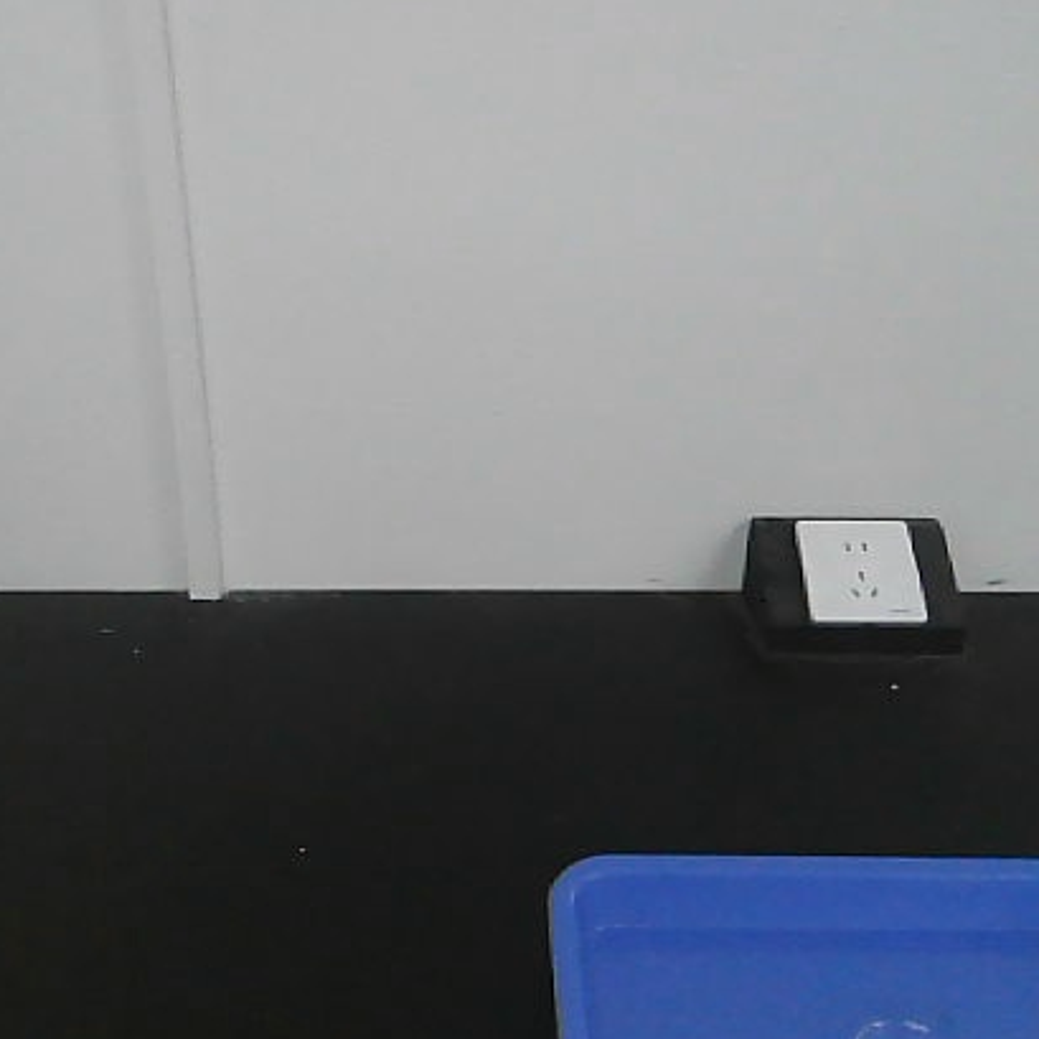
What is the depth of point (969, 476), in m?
0.99
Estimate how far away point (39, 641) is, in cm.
96.3
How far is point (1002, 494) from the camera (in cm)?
99.0
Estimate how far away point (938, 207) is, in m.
0.90
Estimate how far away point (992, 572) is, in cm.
102.4
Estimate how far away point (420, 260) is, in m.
0.91
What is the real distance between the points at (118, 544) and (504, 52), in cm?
48.7
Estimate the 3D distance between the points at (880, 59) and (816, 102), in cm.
5.0
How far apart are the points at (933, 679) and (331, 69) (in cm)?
60.7
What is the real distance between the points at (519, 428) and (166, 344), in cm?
27.3
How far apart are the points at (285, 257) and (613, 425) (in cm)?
27.6
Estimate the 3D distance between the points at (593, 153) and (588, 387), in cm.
17.6
